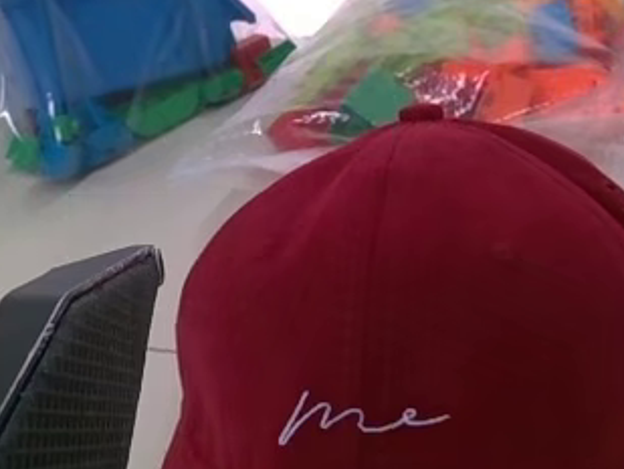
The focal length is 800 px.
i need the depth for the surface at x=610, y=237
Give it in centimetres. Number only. 18
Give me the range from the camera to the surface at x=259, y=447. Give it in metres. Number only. 0.18
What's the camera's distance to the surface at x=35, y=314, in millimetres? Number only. 75
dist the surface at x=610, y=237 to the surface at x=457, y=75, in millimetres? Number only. 190
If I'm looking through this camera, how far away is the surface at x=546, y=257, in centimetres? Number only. 17
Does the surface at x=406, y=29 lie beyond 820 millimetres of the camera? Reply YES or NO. NO
